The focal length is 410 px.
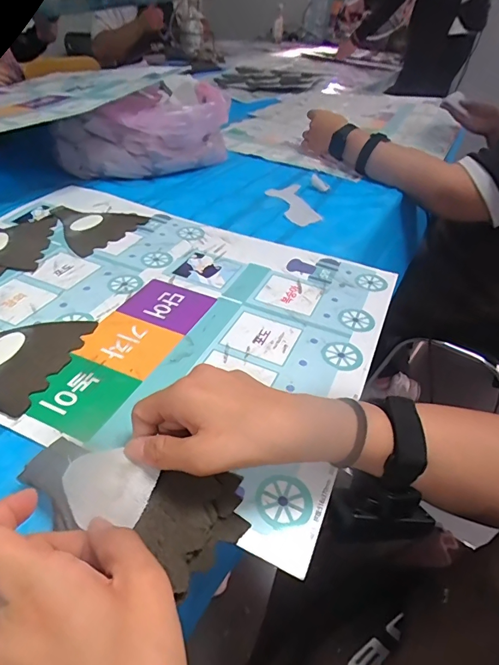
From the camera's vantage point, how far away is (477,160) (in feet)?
2.09

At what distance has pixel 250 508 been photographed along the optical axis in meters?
0.28

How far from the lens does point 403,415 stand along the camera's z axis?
0.28 metres

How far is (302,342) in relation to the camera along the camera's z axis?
41.9 centimetres

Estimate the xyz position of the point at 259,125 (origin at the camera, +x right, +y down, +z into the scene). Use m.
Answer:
(0.024, -0.514, 1.008)

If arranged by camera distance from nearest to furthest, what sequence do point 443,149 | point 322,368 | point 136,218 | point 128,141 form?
point 322,368 → point 136,218 → point 128,141 → point 443,149

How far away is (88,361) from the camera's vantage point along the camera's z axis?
377 mm

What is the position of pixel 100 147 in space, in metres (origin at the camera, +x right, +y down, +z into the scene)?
(-0.248, -0.309, 0.678)

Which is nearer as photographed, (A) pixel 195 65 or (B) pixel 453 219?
(B) pixel 453 219

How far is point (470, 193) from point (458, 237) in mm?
100

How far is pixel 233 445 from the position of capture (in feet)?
0.81

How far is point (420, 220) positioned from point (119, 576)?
2.408 ft

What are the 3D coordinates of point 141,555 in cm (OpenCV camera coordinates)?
(-5.5, 11.3, 20.6)

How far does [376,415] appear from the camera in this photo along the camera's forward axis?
0.910ft

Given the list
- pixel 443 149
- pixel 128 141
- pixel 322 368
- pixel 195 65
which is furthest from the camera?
pixel 195 65

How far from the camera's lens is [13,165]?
27.32 inches

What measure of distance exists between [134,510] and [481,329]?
0.83 metres

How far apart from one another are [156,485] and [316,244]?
0.42 meters

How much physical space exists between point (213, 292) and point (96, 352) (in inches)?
6.06

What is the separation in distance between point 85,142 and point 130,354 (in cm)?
47.4

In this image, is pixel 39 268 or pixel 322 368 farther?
pixel 39 268

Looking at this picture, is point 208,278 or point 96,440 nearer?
point 96,440

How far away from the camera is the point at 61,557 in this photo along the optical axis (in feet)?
0.59
